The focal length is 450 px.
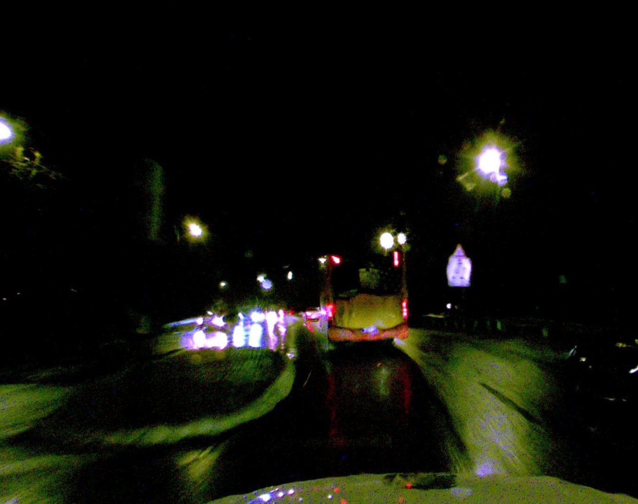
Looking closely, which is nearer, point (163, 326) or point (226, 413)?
point (226, 413)

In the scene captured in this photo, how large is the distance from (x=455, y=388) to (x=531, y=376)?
6.02 feet

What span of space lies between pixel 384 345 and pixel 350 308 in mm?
1499

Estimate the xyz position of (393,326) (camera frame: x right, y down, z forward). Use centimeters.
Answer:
(222, 220, 1333)

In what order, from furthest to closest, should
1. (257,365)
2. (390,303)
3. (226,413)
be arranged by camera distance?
(390,303) → (257,365) → (226,413)

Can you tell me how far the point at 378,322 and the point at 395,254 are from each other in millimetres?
2073

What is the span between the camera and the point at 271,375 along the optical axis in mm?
8940

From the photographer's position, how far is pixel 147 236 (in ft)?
99.0

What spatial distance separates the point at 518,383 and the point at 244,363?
6.41 metres

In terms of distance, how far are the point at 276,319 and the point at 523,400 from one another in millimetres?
57706

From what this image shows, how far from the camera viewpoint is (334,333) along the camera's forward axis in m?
13.4

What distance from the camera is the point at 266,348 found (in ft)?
47.7

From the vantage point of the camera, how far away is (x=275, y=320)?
207 ft

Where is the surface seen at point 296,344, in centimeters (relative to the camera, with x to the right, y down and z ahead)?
(-82, 358, 1790)

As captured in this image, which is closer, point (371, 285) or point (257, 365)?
point (257, 365)

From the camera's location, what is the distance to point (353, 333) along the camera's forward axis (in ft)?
43.7

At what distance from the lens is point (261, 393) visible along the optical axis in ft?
23.5

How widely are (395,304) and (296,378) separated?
5.15m

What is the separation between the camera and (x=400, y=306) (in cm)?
1339

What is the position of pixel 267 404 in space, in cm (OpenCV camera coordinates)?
(-76, 227, 696)

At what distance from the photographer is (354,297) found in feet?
44.0

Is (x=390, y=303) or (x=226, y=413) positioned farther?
(x=390, y=303)

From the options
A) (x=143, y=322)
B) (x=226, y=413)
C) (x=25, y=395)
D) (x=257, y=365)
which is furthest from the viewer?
(x=257, y=365)
